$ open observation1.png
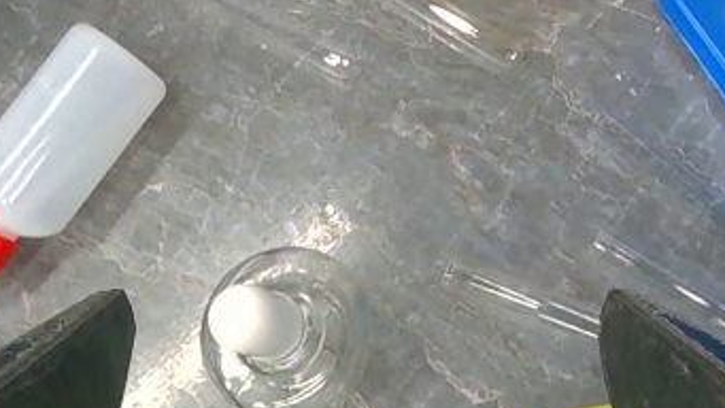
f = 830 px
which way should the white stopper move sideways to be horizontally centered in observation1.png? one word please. Right.
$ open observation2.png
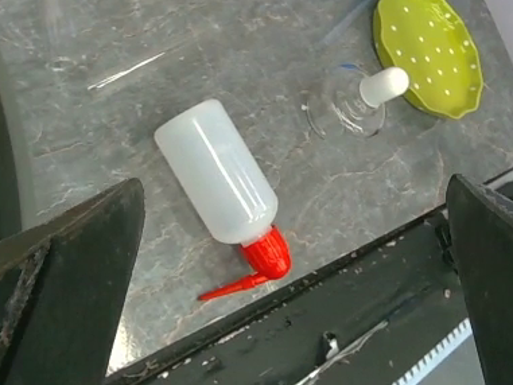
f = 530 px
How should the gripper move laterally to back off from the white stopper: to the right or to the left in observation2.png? Left.
